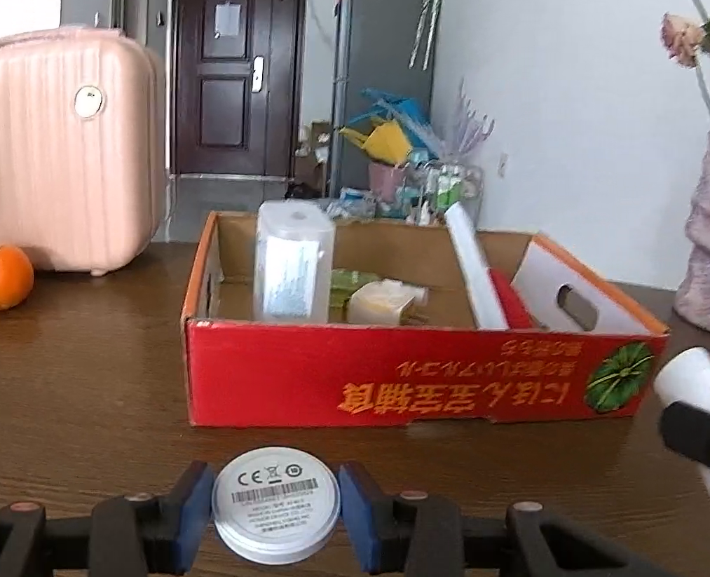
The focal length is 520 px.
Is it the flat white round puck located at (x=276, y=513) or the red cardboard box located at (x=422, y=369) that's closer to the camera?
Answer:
It looks like the flat white round puck is nearer.
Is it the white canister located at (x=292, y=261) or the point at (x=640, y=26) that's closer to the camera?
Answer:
It looks like the white canister located at (x=292, y=261) is nearer.
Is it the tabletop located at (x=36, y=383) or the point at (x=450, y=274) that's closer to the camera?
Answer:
It looks like the tabletop located at (x=36, y=383) is nearer.
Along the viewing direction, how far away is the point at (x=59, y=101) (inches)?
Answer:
15.7 inches, roughly.
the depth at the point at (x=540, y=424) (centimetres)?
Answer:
33.6 centimetres.
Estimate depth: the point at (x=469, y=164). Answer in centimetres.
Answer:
227.9 centimetres from the camera.
